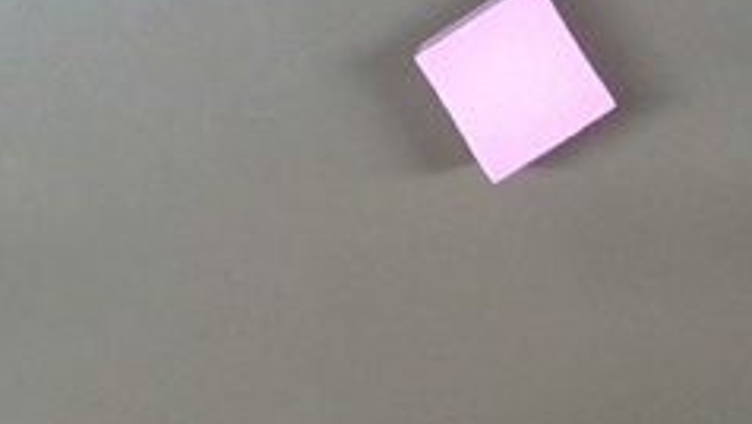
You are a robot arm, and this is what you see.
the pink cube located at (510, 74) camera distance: 0.50m
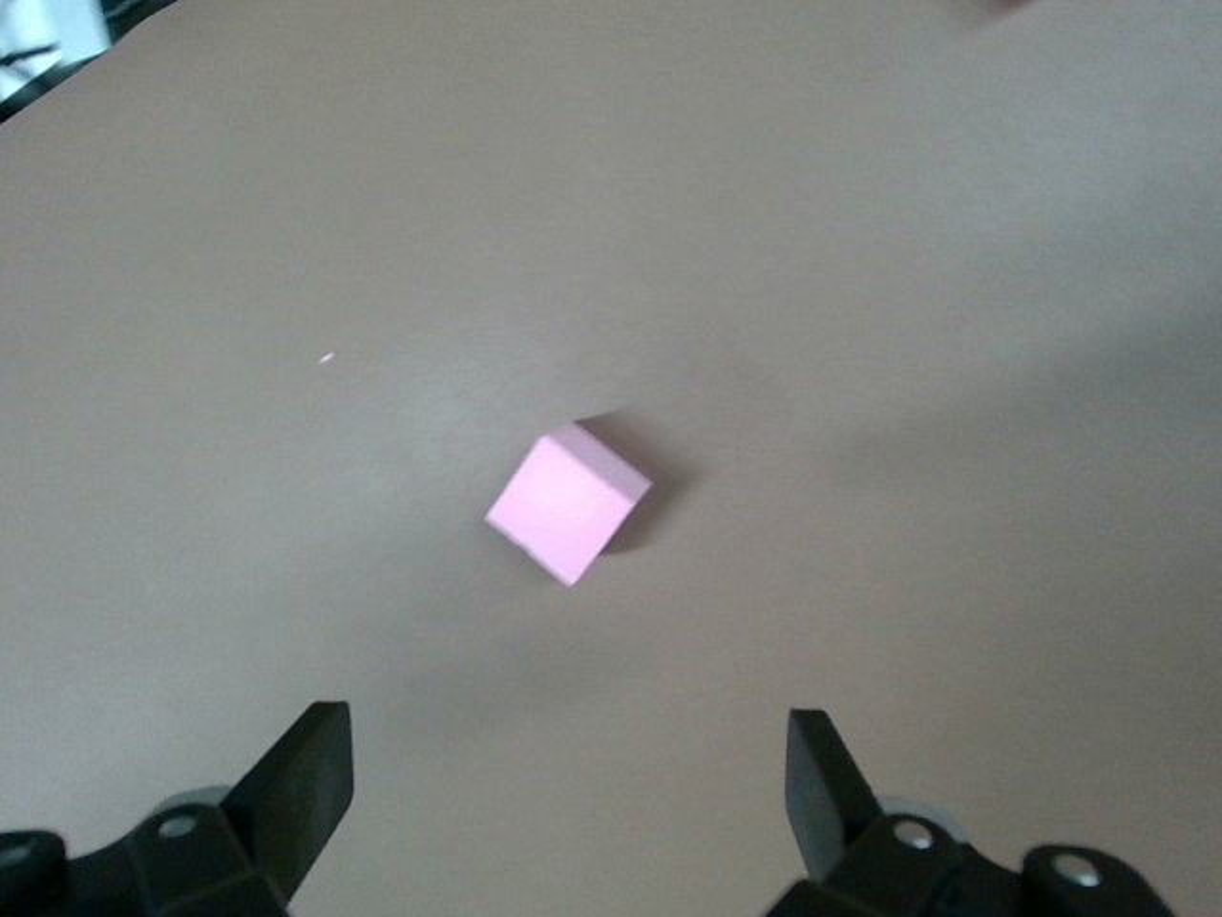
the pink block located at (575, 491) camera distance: 0.40m
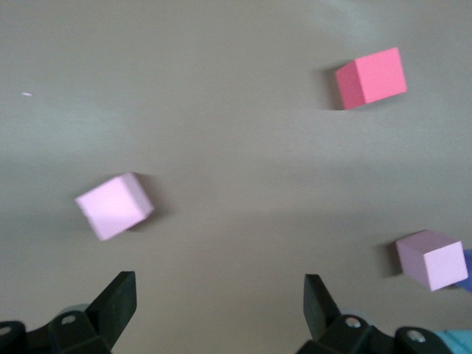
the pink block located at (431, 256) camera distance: 0.41m
